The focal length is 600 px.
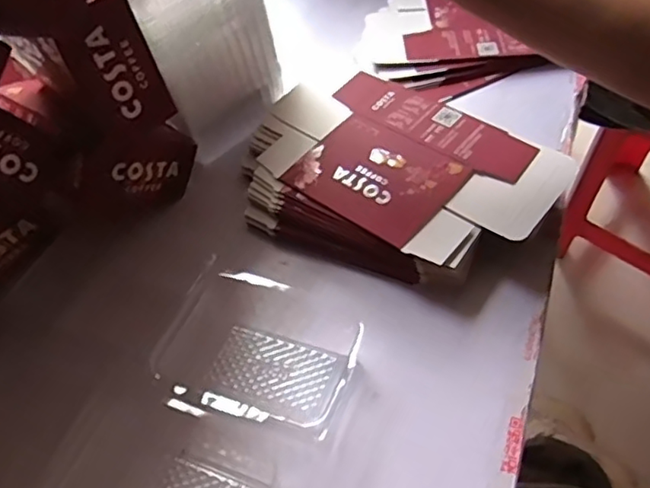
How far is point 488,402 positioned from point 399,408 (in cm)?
5.7

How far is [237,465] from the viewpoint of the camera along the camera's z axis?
375mm

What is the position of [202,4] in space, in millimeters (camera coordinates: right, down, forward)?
(-86, -172, 450)

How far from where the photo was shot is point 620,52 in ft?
1.100

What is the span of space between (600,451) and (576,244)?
0.462 metres

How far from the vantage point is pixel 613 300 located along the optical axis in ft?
3.852

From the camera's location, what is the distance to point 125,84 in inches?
16.08

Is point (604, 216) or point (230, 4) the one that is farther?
point (604, 216)

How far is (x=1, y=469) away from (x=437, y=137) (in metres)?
0.366

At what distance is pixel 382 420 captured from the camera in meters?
0.378

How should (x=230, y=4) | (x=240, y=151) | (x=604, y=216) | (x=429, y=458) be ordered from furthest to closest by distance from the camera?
(x=604, y=216) > (x=240, y=151) > (x=230, y=4) > (x=429, y=458)

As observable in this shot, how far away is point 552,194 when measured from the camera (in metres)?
0.418

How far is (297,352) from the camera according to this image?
403mm

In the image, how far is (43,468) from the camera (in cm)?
38.6

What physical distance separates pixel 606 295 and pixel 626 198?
24.6cm

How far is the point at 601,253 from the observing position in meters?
1.223

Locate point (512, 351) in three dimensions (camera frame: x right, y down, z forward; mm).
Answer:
(127, 73, 394)

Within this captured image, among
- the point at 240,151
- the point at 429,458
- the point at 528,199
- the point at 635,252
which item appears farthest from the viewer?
the point at 635,252

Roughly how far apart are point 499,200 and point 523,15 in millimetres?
126

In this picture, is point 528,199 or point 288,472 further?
point 528,199

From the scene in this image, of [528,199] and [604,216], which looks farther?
[604,216]

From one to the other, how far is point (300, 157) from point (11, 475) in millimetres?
286

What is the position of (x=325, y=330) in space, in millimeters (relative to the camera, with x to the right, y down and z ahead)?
(1, 61, 423)
